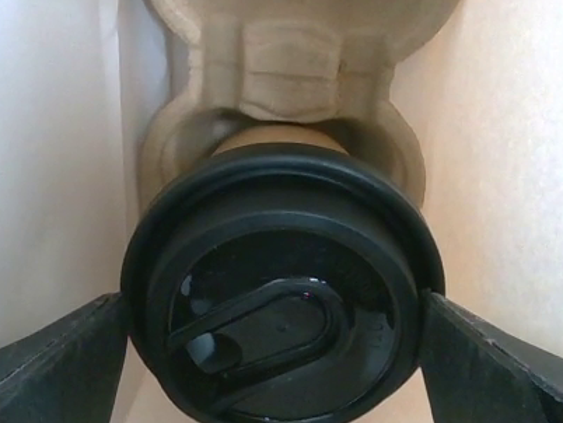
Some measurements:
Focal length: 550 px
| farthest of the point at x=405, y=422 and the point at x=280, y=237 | point at x=405, y=422 |
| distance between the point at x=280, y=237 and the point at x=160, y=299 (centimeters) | 3 |
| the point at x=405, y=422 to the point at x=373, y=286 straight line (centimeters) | 7 |
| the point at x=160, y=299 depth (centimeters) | 13 |
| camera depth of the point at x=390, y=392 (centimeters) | 14 |
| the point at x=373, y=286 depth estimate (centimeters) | 13 |
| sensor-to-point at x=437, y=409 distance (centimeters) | 13 |
